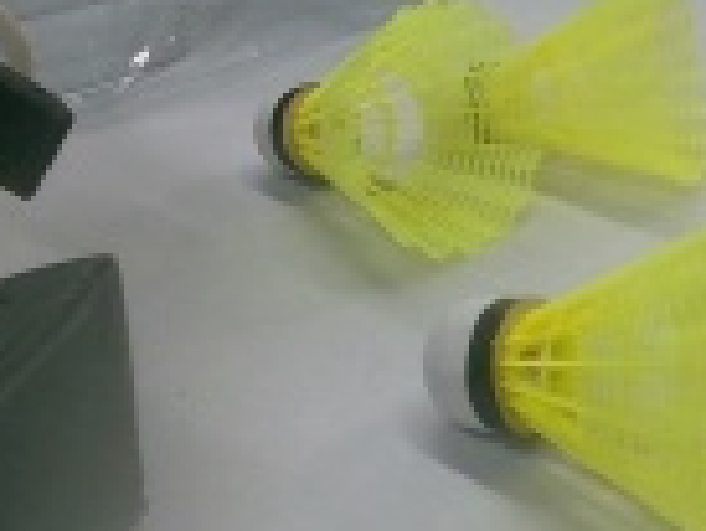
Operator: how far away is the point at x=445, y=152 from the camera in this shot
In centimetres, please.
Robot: Depth: 31.5 cm.
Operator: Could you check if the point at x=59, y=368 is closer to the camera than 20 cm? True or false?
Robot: True.
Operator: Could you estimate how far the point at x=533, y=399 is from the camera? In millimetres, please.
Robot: The depth is 200 mm.
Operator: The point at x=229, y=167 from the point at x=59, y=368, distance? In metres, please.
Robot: My estimate is 0.267 m.
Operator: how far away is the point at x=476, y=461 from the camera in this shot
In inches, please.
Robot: That's 8.5 in.
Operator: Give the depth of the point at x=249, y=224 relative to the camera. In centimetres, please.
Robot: 30.9 cm.
